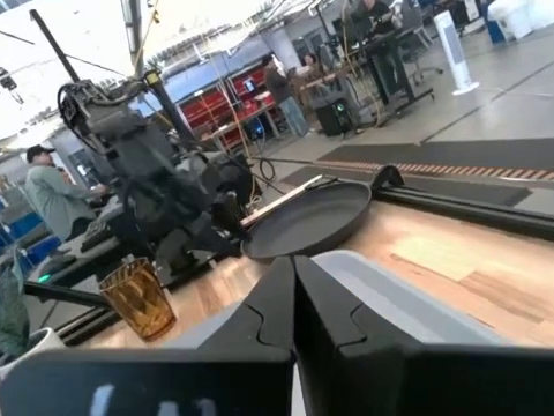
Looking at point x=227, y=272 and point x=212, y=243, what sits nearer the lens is point x=212, y=243.
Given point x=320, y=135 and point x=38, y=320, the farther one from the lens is point x=320, y=135.
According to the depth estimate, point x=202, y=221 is 0.528 meters from the camera.
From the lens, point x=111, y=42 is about 4.080 meters away.
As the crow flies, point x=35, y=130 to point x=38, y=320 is 4.258 meters.
